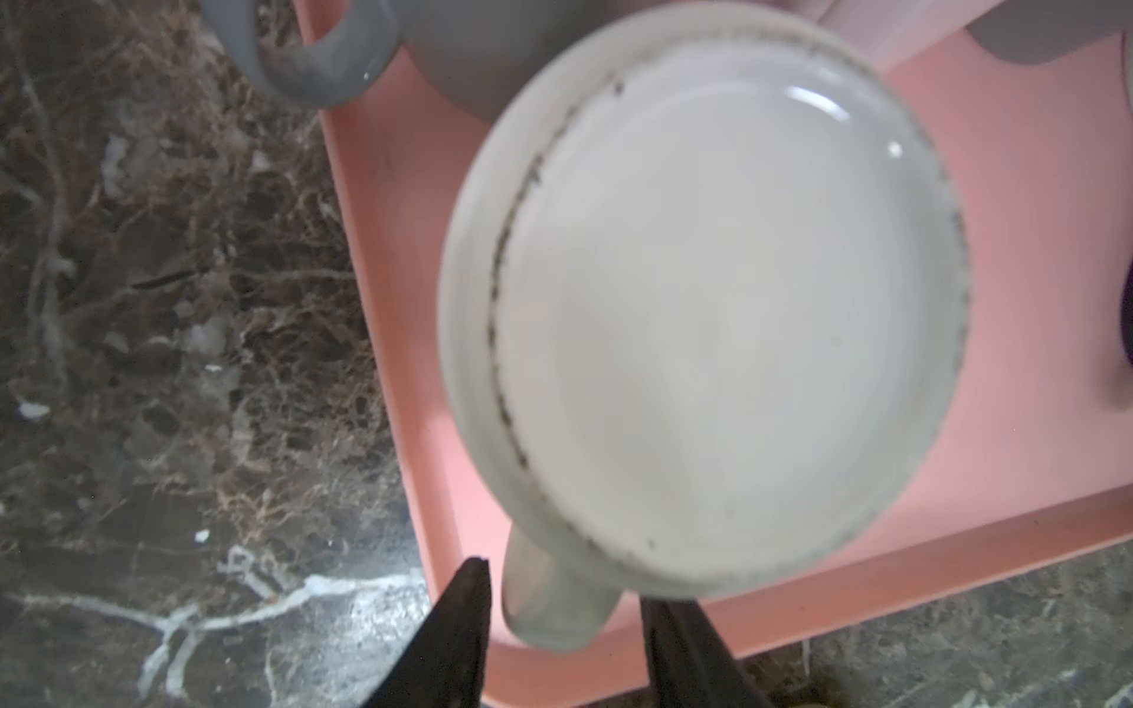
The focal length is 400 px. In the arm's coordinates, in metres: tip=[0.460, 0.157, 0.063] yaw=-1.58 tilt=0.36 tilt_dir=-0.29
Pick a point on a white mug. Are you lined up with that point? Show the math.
White mug: pixel (737, 217)
Spot straight below the gripper: (547, 485)
Offset right in the image ≈ 0.019 m
Offset up in the image ≈ 0.071 m
Image right, in the arm's axes = (cos(yaw), sin(yaw)) = (cos(-1.58), sin(-1.58)) = (-0.009, -1.000)
Image up, in the arm's axes = (-sin(yaw), cos(yaw)) = (1.000, -0.009)
Move = offset right × image right + offset up × image up = 0.019 × (-0.009, -1.000) + 0.071 × (1.000, -0.009) = (0.071, -0.020) m
Target = tip + move = (0.460, 0.157) + (0.071, -0.020) = (0.531, 0.137) m
Length of the move = √(0.071² + (-0.020)²) = 0.074 m
Lined up (within 0.02 m)? 0.074 ≥ 0.02, so no
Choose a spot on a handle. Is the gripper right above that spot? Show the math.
Handle: pixel (320, 75)
Spot straight below the gripper: (547, 485)
Offset right in the image ≈ -0.055 m
Offset up in the image ≈ 0.110 m
Image right, in the arm's axes = (cos(yaw), sin(yaw)) = (cos(-1.58), sin(-1.58)) = (-0.009, -1.000)
Image up, in the arm's axes = (-sin(yaw), cos(yaw)) = (1.000, -0.009)
Move = offset right × image right + offset up × image up = -0.055 × (-0.009, -1.000) + 0.110 × (1.000, -0.009) = (0.110, 0.054) m
Target = tip + move = (0.460, 0.157) + (0.110, 0.054) = (0.570, 0.211) m
Length of the move = √(0.110² + 0.054²) = 0.123 m
Lined up (within 0.02 m)? 0.123 ≥ 0.02, so no
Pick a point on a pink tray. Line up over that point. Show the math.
Pink tray: pixel (1017, 497)
Spot straight below the gripper: (547, 485)
Offset right in the image ≈ 0.202 m
Offset up in the image ≈ -0.017 m
Image right, in the arm's axes = (cos(yaw), sin(yaw)) = (cos(-1.58), sin(-1.58)) = (-0.009, -1.000)
Image up, in the arm's axes = (-sin(yaw), cos(yaw)) = (1.000, -0.009)
Move = offset right × image right + offset up × image up = 0.202 × (-0.009, -1.000) + (-0.017) × (1.000, -0.009) = (-0.019, -0.202) m
Target = tip + move = (0.460, 0.157) + (-0.019, -0.202) = (0.441, -0.045) m
Length of the move = √((-0.019)² + (-0.202)²) = 0.203 m
Lined up before moving (within 0.02 m)? 0.203 ≥ 0.02, so no
